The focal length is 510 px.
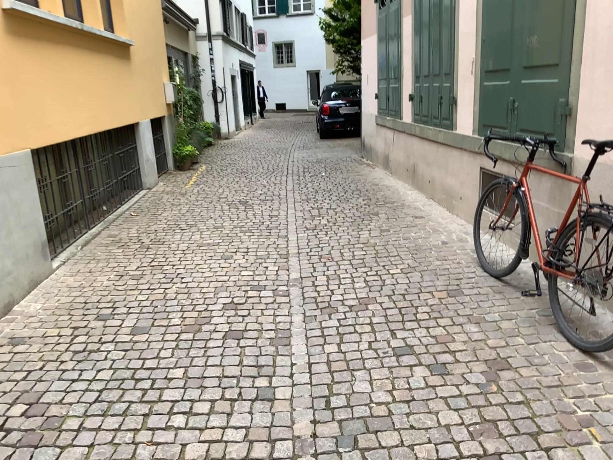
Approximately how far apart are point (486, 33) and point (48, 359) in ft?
13.5

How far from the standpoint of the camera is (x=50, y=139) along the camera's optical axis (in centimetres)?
429

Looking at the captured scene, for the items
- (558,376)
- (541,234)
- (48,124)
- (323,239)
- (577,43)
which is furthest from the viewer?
(323,239)

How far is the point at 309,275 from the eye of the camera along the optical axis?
4078 millimetres

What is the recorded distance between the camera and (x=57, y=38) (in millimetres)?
4406

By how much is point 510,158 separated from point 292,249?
6.63 feet

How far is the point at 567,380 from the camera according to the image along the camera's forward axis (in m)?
2.46

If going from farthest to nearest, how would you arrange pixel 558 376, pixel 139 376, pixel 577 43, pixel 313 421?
pixel 577 43 → pixel 139 376 → pixel 558 376 → pixel 313 421

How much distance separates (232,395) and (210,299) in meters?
1.24

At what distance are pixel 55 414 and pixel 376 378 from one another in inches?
61.2

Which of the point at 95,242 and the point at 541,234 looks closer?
the point at 541,234

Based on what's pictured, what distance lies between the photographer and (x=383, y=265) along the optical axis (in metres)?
4.18

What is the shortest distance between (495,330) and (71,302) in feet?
9.44

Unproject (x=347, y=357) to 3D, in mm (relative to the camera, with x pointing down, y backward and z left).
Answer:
(707, -2844, -257)

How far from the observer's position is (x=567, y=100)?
3287 mm

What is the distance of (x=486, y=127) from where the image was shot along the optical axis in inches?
176

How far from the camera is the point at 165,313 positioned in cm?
345

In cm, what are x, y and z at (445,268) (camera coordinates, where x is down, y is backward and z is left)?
(30, -405, -115)

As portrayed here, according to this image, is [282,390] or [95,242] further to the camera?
[95,242]

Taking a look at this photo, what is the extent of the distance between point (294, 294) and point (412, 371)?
1.27m

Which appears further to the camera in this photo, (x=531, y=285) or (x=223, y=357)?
(x=531, y=285)

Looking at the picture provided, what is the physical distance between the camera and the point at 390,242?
15.7 feet

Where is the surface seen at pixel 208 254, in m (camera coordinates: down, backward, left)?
(0.22, -4.65, 0.85)
